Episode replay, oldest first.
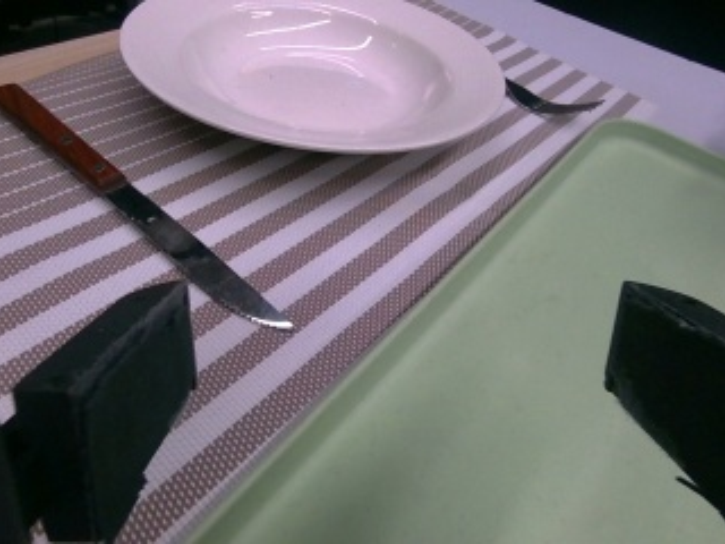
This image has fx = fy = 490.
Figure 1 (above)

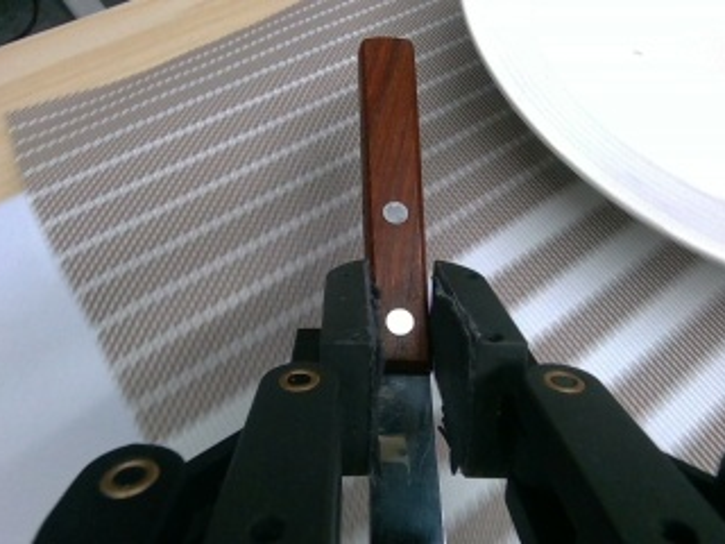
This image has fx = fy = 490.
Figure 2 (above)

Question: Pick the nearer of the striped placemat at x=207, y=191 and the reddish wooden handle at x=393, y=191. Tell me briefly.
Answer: I'd say the reddish wooden handle.

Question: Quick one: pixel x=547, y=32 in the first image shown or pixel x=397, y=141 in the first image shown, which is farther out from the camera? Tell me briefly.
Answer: Pixel x=547, y=32 in the first image shown, it's more distant.

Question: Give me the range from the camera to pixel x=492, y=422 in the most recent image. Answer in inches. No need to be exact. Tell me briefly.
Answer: It's 3 inches away.

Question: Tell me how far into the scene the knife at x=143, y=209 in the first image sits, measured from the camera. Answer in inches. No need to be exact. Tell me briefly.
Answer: Looks like 8 inches.

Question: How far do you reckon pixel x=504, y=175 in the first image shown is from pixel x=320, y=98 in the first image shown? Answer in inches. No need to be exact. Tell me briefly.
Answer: Around 5 inches.

